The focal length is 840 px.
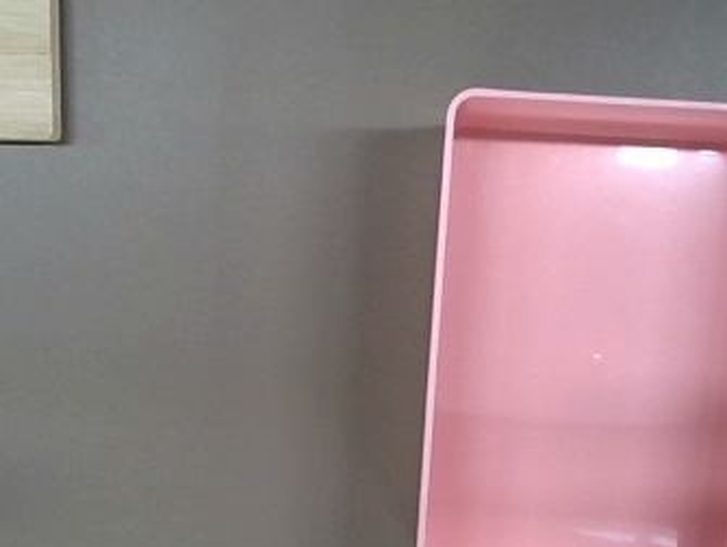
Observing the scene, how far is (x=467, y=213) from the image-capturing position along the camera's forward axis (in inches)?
22.27

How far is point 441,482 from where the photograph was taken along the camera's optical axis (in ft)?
1.900

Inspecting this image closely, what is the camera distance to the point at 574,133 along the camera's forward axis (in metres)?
0.555

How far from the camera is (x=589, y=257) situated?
569mm

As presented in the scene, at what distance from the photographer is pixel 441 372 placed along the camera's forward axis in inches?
22.57

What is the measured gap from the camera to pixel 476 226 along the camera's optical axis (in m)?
0.566

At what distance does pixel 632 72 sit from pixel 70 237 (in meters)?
0.386

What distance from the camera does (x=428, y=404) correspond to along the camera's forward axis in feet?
1.556

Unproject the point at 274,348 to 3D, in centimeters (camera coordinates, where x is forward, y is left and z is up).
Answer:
(57.3, 6.1, -5.2)

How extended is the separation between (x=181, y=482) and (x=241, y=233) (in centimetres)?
18.0

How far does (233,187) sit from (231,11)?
11.1 centimetres

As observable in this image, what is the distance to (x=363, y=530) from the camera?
583 mm

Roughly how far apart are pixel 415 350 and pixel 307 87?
18.8 centimetres

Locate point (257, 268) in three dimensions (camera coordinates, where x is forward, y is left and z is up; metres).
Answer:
(0.568, 0.072, 0.003)

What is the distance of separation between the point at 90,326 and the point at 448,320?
24.4 cm

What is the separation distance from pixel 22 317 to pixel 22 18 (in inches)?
7.63

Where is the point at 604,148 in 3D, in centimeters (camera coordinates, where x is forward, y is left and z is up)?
(56.3, -15.8, 8.1)

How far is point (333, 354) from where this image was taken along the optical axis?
1.881 feet
